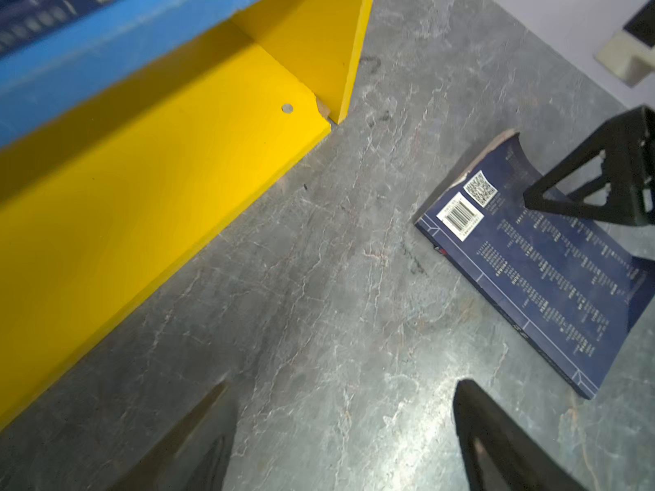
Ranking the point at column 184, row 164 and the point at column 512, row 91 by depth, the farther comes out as the point at column 512, row 91.
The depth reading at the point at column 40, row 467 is 0.164 meters.
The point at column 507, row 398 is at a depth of 0.202 meters.
